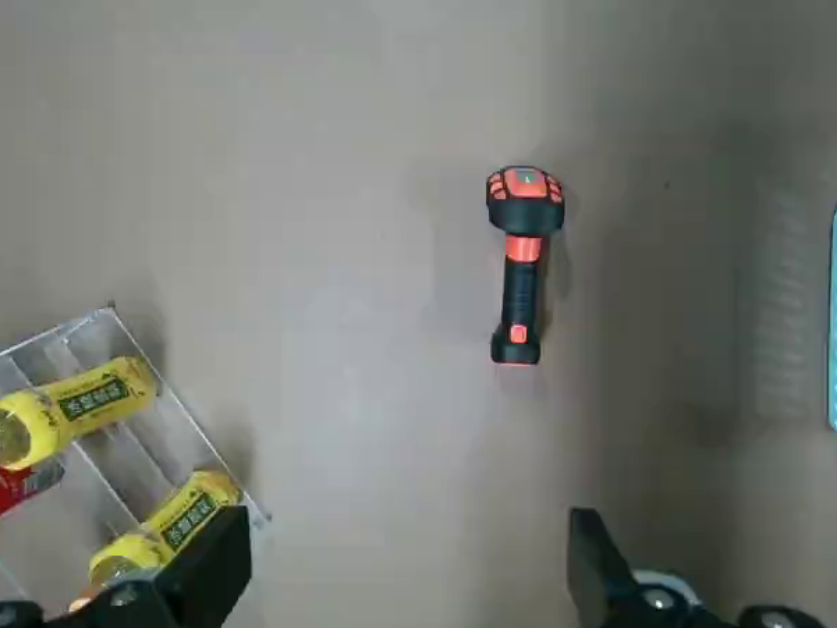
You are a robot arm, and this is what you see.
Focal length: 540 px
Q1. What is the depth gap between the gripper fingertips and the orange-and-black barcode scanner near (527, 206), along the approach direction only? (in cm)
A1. 33.6

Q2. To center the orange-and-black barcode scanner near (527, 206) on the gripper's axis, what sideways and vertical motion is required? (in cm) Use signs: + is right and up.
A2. [7.8, 12.6]

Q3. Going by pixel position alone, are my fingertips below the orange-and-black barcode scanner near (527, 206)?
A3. yes

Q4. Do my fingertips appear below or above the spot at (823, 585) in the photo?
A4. above

